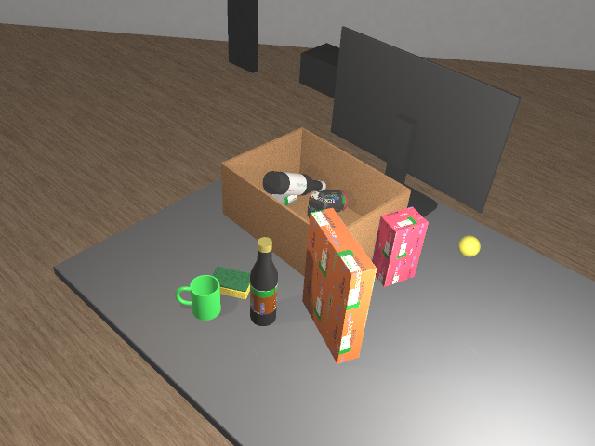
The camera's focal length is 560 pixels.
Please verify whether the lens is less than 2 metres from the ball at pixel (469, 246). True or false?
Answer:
true
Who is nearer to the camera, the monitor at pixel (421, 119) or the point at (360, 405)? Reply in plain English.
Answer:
the point at (360, 405)
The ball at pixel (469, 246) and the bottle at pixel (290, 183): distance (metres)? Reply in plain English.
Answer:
approx 0.49 metres
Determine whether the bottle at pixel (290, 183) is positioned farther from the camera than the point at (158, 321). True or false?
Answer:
true
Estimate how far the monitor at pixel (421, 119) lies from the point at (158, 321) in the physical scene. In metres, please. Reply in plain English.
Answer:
About 0.83 metres, straight-line.
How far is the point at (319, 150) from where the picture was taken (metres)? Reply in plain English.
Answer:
That's 1.62 metres.
